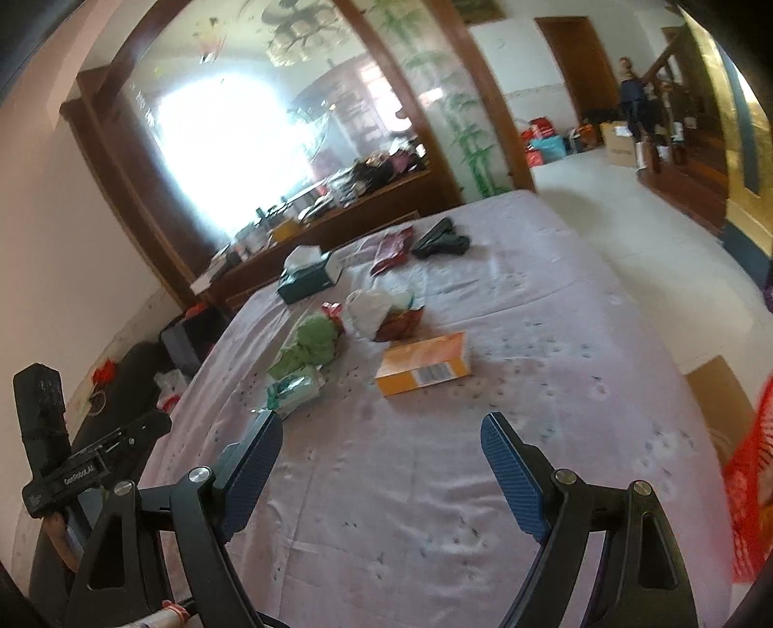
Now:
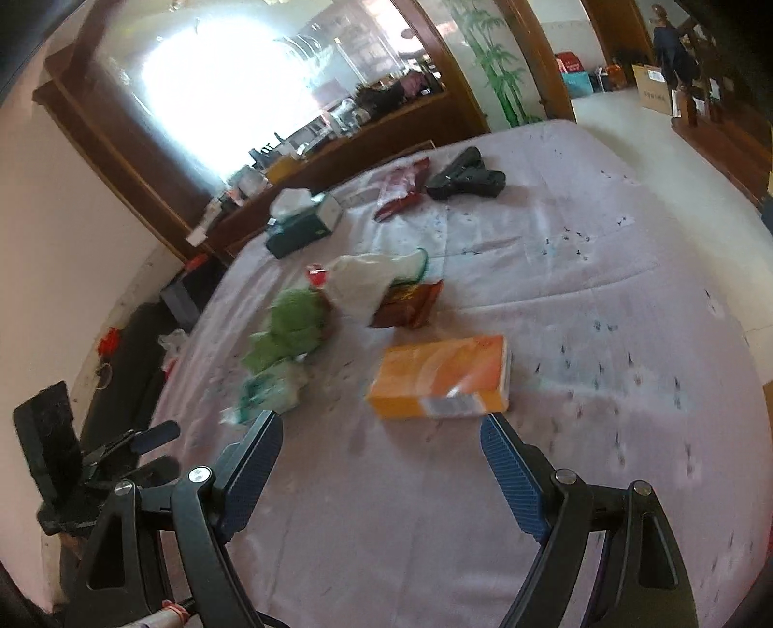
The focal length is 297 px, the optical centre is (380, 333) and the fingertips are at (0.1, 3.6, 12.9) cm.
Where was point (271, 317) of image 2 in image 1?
[297, 334]
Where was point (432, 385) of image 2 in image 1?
[420, 363]
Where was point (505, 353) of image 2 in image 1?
[464, 341]
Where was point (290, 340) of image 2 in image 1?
[313, 350]
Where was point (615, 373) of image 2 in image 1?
[540, 348]
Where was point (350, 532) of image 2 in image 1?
[364, 472]
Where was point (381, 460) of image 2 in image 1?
[385, 420]
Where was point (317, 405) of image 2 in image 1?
[332, 396]
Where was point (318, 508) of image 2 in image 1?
[335, 464]
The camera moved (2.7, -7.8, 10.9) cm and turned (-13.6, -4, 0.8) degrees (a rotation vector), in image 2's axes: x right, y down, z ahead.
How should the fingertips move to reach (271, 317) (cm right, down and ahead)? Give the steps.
Same point in image 1: (297, 334)
Lens distortion: small
With the camera's turn undone = (297, 334) rotated by (13.6, 4, -0.8) degrees = (317, 264)
Disparity in y = 264 − 317 = -53 px
Pixels from centre = 264 − 333 = -69 px
Depth = (focal length × move down − pixels from centre × move ahead) ÷ disparity = (297 × (-7.8) − (-69) × 10.9) ÷ (-53) = (-2316.6 − (-752.1)) ÷ (-53) = -1564.5 ÷ (-53) = 29.5 cm
Right of the camera ≈ -11.4 cm
Down from the camera ≈ -1.7 cm
Offset = (right, down, depth) − fingertips = (-11.4, -1.7, 29.5) − (0.1, 3.6, 12.9) = (-11.5, -5.3, 16.6) cm
Would the fingertips close on that exact spot? no
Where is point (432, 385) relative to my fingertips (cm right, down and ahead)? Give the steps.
Same point in image 1: (420, 363)
Lens distortion: small
With the camera's turn undone = (420, 363) rotated by (13.6, 4, -0.8) degrees = (442, 291)
Disparity in y = 291 − 385 = -94 px
Pixels from centre = 291 − 333 = -42 px
Depth = (focal length × move down − pixels from centre × move ahead) ÷ disparity = (297 × (-7.8) − (-42) × 10.9) ÷ (-94) = (-2316.6 − (-457.8)) ÷ (-94) = -1858.8 ÷ (-94) = 19.8 cm
Right of the camera = (x − centre x) × depth ÷ focal length = (432 − 380) × 19.8 ÷ 297 = 3.5 cm
Down from the camera = (y − centre y) × depth ÷ focal length = (385 − 333) × 19.8 ÷ 297 = 3.5 cm
Offset = (right, down, depth) − fingertips = (3.5, 3.5, 19.8) − (0.1, 3.6, 12.9) = (3.4, -0.1, 6.9) cm
Would the fingertips close on that exact spot? no
